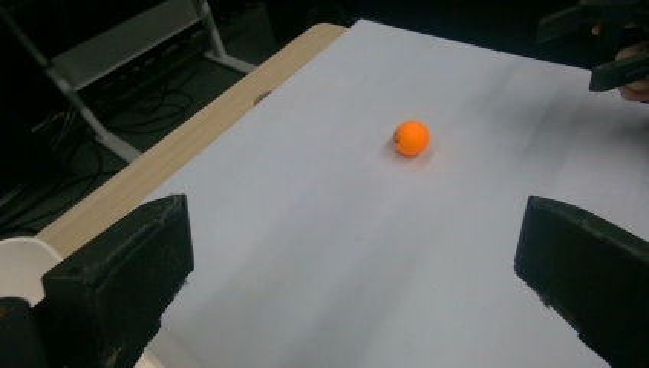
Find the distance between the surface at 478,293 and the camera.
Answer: 0.292 m.
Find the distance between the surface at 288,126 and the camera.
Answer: 0.467 m.
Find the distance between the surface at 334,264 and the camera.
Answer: 0.327 m.
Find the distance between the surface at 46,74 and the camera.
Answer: 1.286 m.
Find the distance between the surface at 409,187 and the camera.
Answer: 0.374 m.
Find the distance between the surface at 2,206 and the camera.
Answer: 1.384 m.
